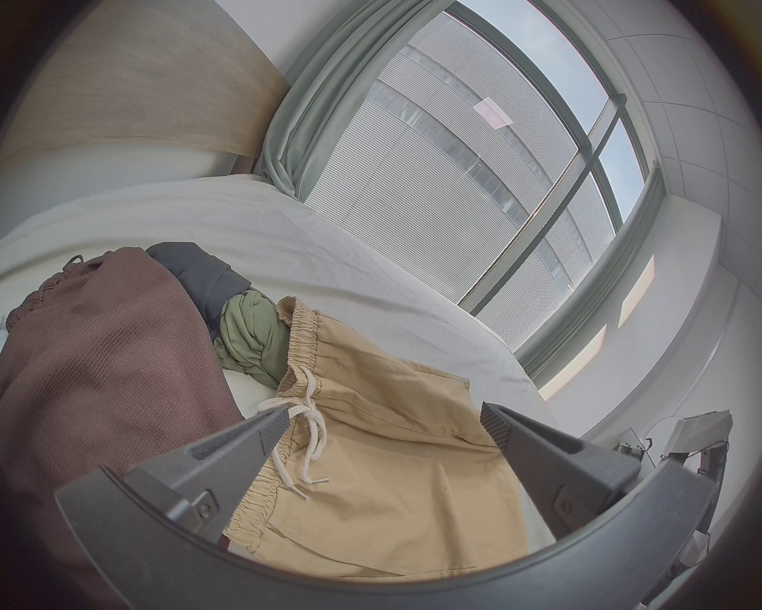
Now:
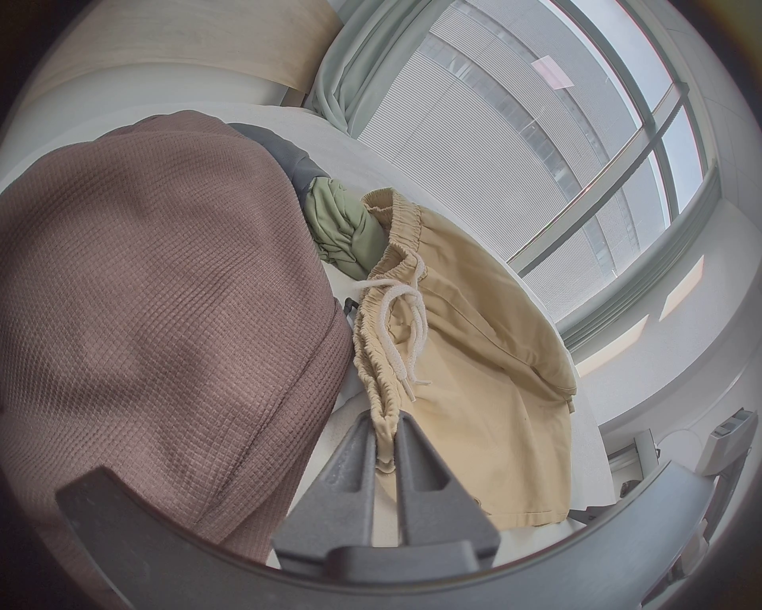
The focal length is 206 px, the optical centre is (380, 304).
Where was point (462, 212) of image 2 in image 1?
[410, 262]
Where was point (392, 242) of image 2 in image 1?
[290, 362]
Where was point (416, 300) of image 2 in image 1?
[310, 415]
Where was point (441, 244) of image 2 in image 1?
[336, 356]
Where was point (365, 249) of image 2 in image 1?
[274, 363]
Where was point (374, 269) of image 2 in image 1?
[281, 383]
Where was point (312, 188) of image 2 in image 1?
[224, 313]
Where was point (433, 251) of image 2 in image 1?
[332, 362]
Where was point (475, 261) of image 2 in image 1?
[369, 366]
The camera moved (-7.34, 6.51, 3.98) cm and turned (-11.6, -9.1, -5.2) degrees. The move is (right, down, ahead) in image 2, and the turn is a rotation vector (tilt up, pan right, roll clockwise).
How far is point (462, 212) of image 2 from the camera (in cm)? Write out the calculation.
Same point in image 1: (410, 262)
Lens distortion: too large to triangulate
Depth by eye ≈ 114.9 cm
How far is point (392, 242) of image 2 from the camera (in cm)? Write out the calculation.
Same point in image 1: (290, 362)
Lens distortion: too large to triangulate
Depth by eye ≈ 17.3 cm
